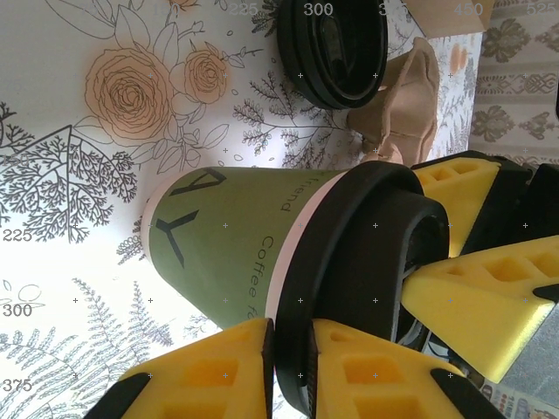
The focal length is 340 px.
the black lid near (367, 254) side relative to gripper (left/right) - right
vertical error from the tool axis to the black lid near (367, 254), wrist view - 2 centimetres up
